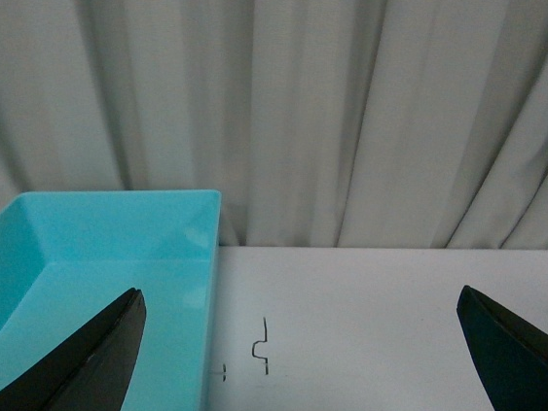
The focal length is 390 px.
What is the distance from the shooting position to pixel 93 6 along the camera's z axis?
0.38 m

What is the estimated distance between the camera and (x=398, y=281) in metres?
0.50

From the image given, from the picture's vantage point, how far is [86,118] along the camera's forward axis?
1.387 ft

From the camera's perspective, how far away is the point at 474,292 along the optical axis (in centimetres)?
9.7

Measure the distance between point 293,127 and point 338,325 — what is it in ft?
0.75

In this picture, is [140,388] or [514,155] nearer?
[140,388]

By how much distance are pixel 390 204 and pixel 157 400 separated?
35.4 cm

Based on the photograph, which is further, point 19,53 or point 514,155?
point 514,155

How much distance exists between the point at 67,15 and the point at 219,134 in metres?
0.19

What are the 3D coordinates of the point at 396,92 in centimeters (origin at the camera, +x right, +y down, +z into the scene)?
(13.1, -12.0, 41.9)

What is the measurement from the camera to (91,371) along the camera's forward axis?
0.237 feet

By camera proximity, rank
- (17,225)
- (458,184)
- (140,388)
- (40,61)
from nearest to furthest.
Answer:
(140,388), (40,61), (17,225), (458,184)

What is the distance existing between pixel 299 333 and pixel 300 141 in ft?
0.71

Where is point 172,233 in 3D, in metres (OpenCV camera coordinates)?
(-0.128, 0.036, 0.486)

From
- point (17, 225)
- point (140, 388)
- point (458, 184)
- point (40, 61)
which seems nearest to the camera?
point (140, 388)

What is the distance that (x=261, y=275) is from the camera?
499 millimetres

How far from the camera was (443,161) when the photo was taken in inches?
18.56

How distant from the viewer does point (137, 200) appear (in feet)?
1.51

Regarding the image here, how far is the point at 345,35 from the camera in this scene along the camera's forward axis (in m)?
0.39

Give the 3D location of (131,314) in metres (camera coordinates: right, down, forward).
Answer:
(-0.033, 0.026, 0.090)

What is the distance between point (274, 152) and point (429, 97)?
0.586 feet

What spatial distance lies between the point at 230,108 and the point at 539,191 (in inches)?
16.04

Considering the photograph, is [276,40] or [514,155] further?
[514,155]
